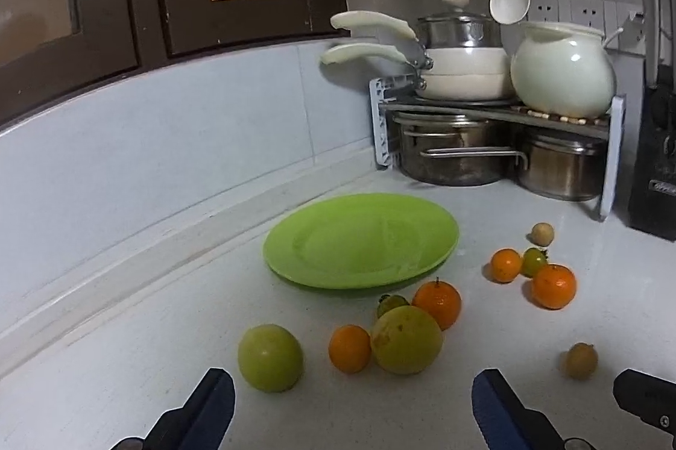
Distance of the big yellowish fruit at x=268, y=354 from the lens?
about 249 millimeters
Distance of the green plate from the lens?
about 437 millimeters
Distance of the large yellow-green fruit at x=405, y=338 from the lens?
about 242 millimeters
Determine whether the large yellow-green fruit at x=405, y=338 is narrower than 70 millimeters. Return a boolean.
true
